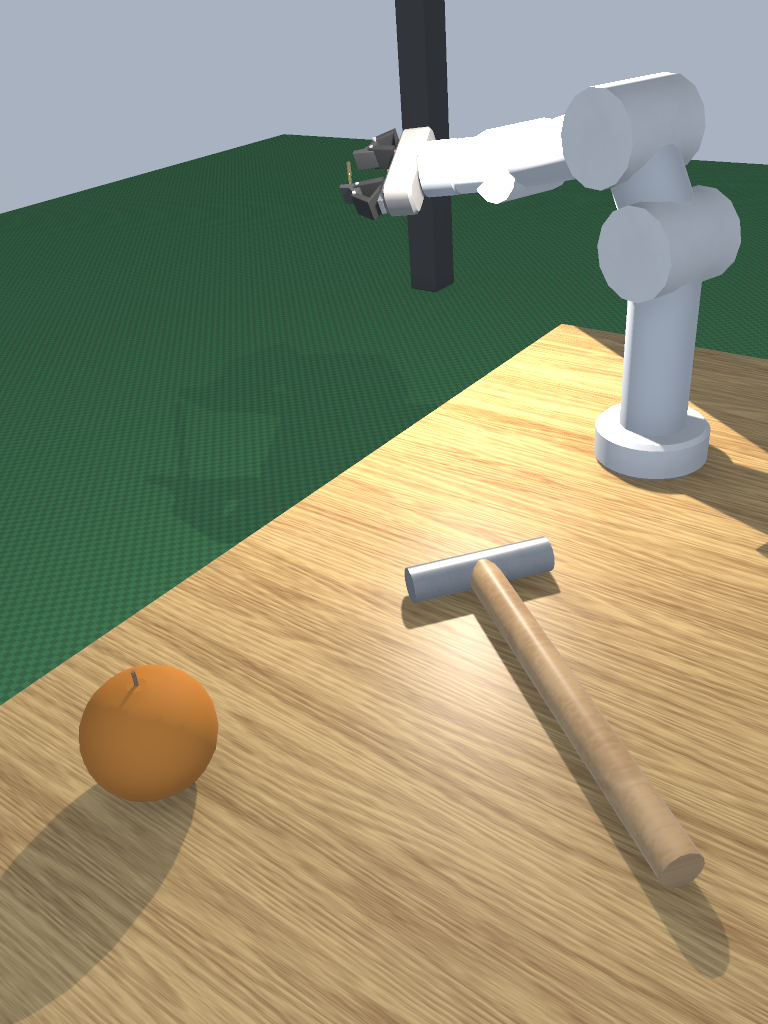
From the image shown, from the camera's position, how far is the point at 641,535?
29.22 inches

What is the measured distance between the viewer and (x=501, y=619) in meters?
0.63

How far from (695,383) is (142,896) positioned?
747 millimetres

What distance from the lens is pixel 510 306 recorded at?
3.02 m

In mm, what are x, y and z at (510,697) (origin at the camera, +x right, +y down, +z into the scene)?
(81, 119, 596)

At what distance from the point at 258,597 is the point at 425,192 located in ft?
1.86

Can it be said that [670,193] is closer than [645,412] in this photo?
Yes

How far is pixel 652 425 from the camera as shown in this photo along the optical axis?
2.637ft

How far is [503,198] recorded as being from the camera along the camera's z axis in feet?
3.29

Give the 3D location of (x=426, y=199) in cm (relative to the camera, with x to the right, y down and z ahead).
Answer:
(13.9, -102.3, 303.2)

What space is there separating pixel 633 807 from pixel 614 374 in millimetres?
616

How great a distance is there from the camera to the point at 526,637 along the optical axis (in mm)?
608

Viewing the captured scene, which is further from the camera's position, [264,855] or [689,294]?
[689,294]

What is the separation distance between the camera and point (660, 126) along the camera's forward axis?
0.70 m

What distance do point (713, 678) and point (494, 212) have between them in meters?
3.73

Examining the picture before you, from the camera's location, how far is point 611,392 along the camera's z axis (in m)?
0.97

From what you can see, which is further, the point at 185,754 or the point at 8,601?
the point at 8,601
